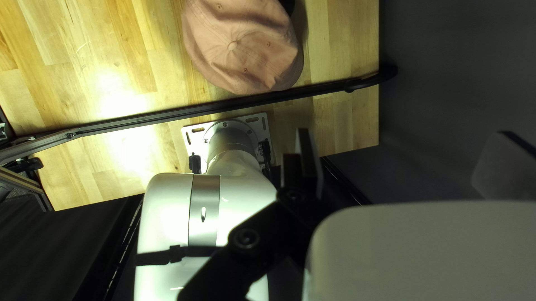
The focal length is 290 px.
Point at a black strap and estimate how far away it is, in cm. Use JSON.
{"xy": [155, 258], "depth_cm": 33.8}
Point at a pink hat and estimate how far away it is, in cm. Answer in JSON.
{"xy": [239, 36], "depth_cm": 44.2}
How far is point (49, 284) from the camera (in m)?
0.933
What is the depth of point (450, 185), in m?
0.537
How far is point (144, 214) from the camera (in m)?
0.362
